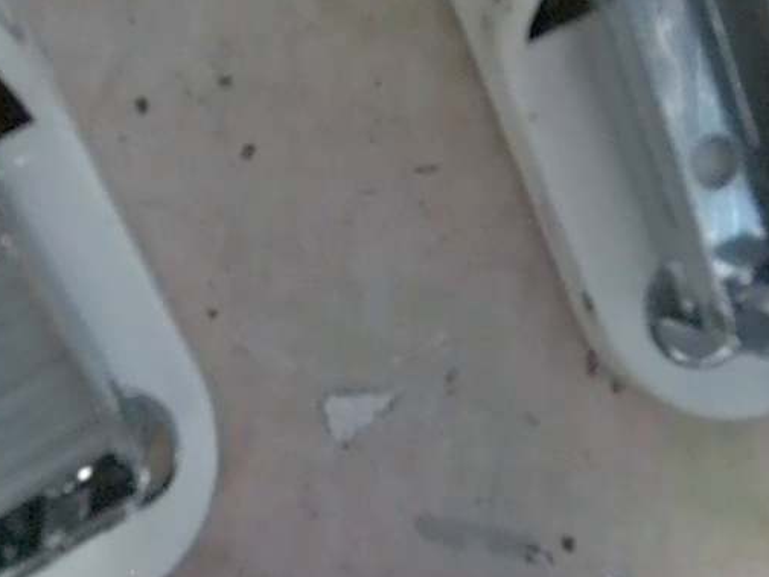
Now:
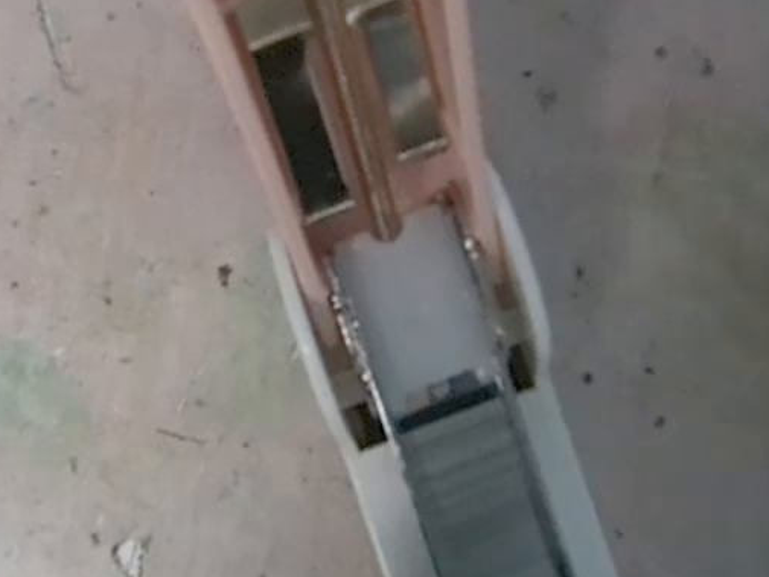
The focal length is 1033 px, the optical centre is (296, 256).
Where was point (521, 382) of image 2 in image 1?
[6, 115]
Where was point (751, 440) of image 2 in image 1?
[370, 155]
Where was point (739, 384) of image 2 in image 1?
[346, 81]
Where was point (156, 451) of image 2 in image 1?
out of view
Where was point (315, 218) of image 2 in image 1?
out of view
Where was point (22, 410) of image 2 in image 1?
out of view
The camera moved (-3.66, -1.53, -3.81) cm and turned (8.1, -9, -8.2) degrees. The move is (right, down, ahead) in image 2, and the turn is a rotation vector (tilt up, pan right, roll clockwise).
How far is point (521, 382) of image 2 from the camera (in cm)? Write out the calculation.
Match in image 1: (6, 115)
Lens distortion: small, but non-square pixels can throw off triangulation
Depth ≈ 12.5 cm
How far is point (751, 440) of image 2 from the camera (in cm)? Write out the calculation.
Match in image 1: (370, 155)
Lens distortion: small, but non-square pixels can throw off triangulation
Depth ≈ 13.5 cm
